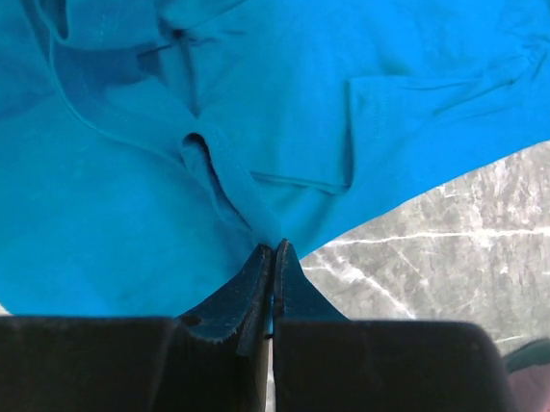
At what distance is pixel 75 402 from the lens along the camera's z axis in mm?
30

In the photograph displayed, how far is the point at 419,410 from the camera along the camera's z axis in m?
0.029

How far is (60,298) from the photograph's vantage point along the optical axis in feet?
0.673

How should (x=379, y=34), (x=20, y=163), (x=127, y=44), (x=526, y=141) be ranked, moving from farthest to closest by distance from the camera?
(x=526, y=141)
(x=379, y=34)
(x=20, y=163)
(x=127, y=44)

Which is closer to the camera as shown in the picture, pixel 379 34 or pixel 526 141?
pixel 379 34

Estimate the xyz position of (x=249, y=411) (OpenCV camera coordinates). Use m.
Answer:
(-0.005, 0.039, 0.072)

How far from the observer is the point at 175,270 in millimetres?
215

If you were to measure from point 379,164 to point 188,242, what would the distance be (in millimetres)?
127

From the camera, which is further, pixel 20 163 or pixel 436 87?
pixel 436 87

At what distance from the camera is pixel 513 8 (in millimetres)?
232

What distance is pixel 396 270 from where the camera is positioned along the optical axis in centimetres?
28.7

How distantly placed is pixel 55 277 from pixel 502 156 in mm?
300

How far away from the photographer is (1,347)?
0.109 ft

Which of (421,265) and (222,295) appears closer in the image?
(222,295)

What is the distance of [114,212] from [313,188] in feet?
0.376

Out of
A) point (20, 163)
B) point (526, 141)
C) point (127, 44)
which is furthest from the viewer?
point (526, 141)

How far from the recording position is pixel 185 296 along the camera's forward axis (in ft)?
0.721

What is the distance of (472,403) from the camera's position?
1.13 inches

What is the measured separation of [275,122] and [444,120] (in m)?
0.117

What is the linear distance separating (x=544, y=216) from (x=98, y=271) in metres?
0.337

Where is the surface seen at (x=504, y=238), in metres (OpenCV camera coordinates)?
(0.189, 0.027, 0.304)

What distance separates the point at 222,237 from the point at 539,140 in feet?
0.790

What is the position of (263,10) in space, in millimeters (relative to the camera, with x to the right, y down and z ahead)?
(-6, -100, 192)
